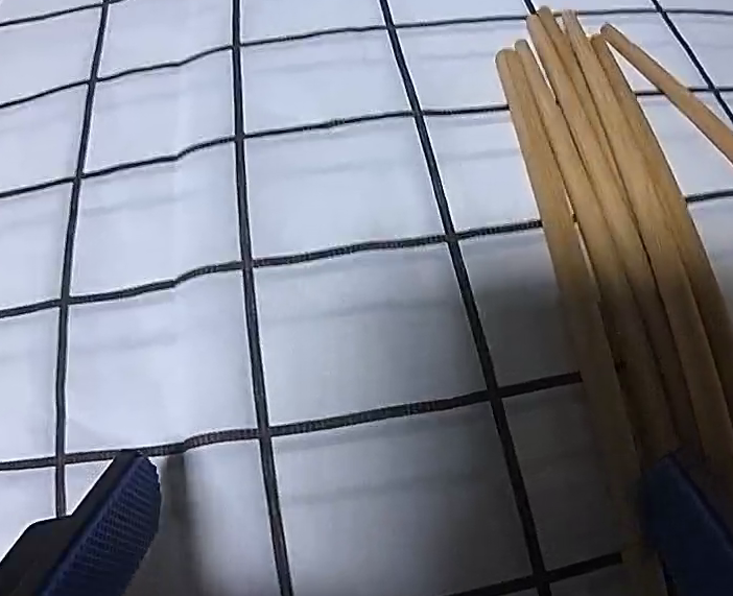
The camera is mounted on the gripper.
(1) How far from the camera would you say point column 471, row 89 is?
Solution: 16.8 cm
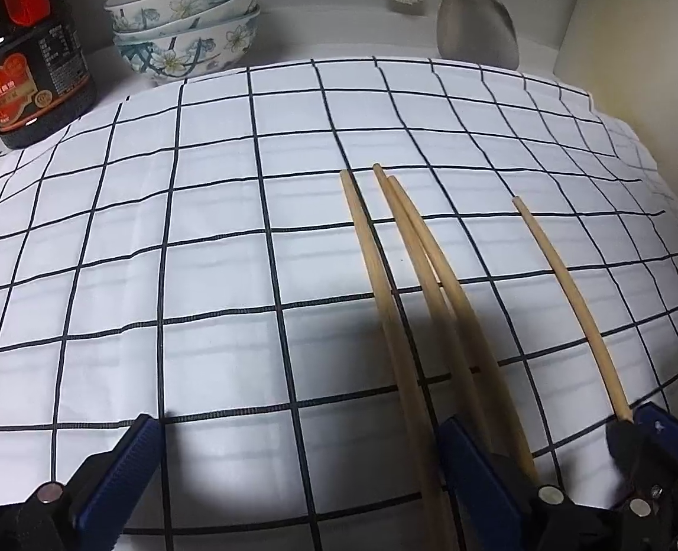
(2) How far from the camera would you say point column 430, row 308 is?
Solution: 14.2 cm
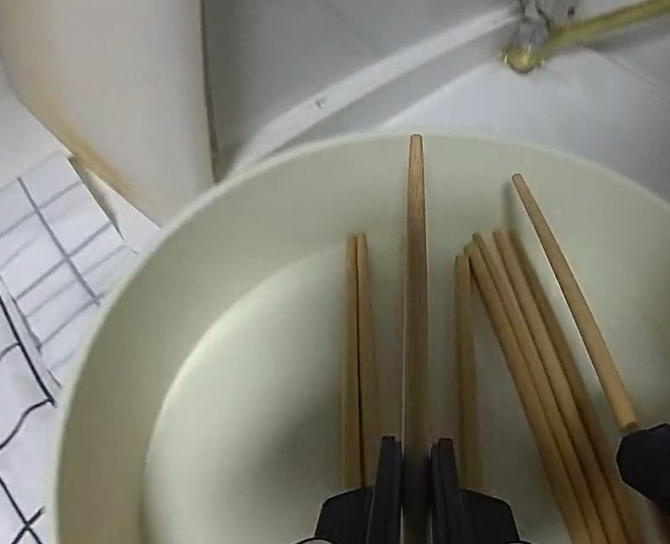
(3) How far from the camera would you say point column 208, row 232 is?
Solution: 19.2 cm
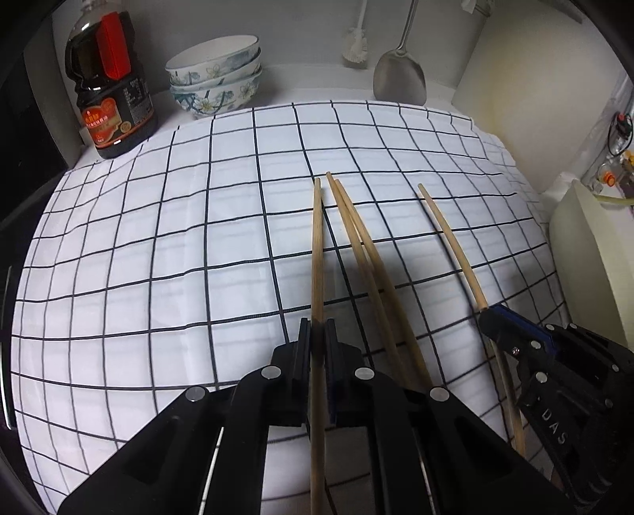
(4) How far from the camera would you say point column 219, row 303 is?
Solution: 14.7 cm
